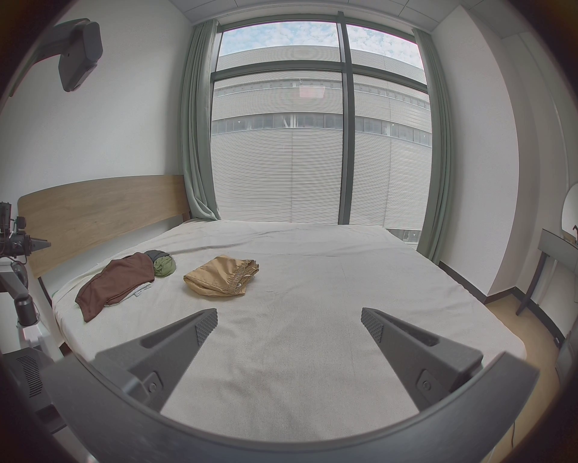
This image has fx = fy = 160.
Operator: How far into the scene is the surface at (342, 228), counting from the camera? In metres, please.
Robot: 1.30
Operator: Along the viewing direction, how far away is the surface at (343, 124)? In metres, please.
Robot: 1.28
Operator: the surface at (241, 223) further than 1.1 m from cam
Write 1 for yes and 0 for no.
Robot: 1
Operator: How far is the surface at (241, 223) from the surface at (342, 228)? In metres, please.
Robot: 0.90
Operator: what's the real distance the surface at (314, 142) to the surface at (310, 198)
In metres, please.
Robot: 0.55
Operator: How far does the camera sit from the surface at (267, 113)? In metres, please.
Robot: 1.29
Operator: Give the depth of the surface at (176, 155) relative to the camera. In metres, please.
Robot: 1.28
